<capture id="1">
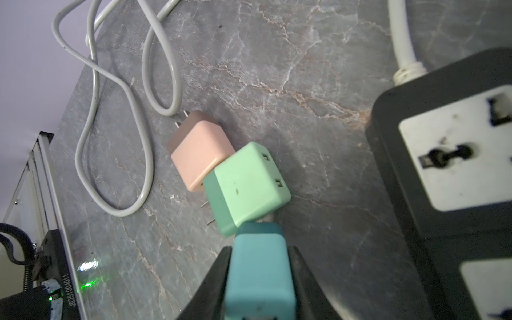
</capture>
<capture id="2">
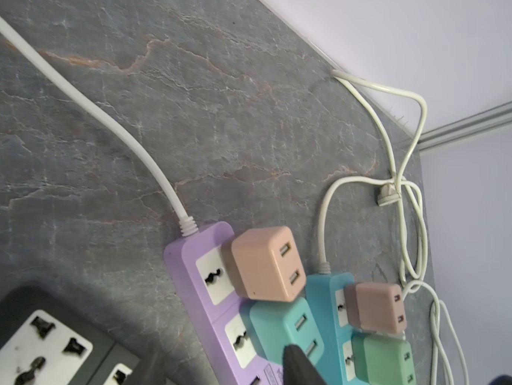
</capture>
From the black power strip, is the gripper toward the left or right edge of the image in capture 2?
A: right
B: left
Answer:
A
